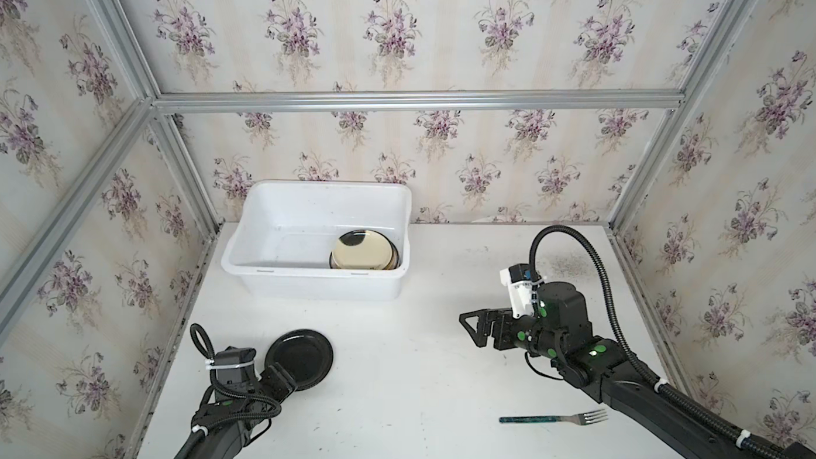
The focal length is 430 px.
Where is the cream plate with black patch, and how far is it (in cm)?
(357, 250), 110.3 cm
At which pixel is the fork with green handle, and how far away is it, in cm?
(591, 416), 87.2 cm
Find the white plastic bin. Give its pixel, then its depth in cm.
(279, 246), 119.0 cm
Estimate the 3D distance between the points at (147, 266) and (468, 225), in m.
0.839
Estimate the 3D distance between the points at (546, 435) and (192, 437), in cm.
65.2
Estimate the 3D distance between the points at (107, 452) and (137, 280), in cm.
34.6
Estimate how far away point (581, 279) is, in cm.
112.8
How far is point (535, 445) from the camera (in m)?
0.862
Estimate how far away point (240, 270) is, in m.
0.943
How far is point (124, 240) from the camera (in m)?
0.902
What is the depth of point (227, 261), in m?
0.959
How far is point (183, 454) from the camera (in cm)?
50.8
